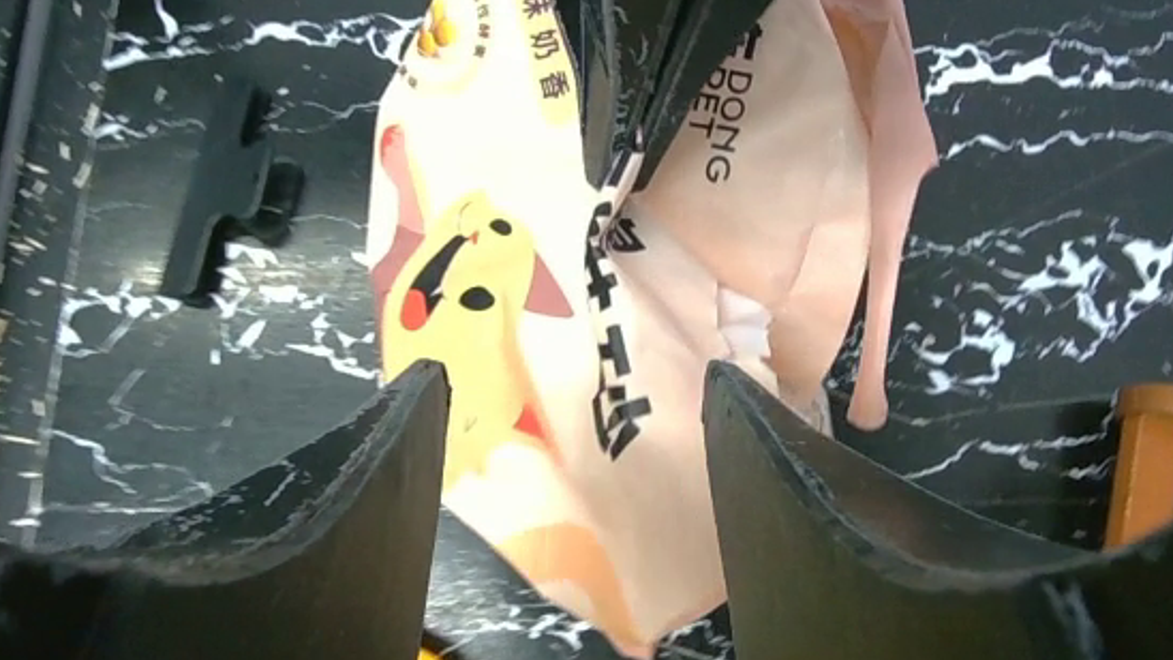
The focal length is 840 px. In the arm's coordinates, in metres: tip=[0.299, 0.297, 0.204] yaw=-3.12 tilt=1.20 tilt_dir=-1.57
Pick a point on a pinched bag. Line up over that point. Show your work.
Pinched bag: at (572, 307)
Spot straight below the gripper: (571, 430)
Gap right in the image ≈ 0.001 m
Gap up in the image ≈ 0.032 m
Image right, in the arm's axes = (cos(yaw), sin(yaw)) = (cos(-3.12), sin(-3.12)) = (-1.000, -0.022)
Image up, in the arm's axes = (-sin(yaw), cos(yaw)) = (0.022, -1.000)
Move = gap right · image right + gap up · image up = 0.001 · (-1.000, -0.022) + 0.032 · (0.022, -1.000) = (0.000, -0.032) m
New position = tip + move = (0.299, 0.297) + (0.000, -0.032) = (0.299, 0.265) m
Distance to move = √(0.000² + (-0.032)²) = 0.032 m
Lined up to begin with (within 0.02 m)? 0.032 ≥ 0.02, so no
